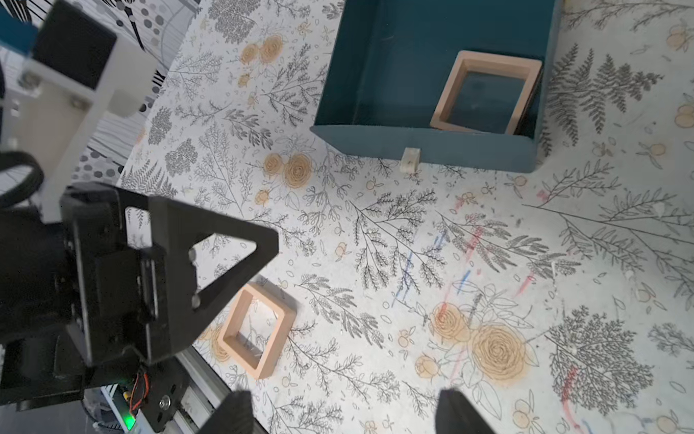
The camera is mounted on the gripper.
[request] Looking at this photo, what's the depth of pixel (13, 252)?
[reply] 5.7 inches
[request] Tell me the distance between pixel (577, 360) and pixel (13, 252).
[reply] 12.9 inches
[request] What's the depth of pixel (197, 27) in this frame?
[reply] 22.2 inches
[request] What's farther from the viewpoint: pixel (317, 298) or pixel (623, 146)?
[reply] Pixel (317, 298)
[request] Depth of pixel (530, 332) from the viewer?
[reply] 10.1 inches
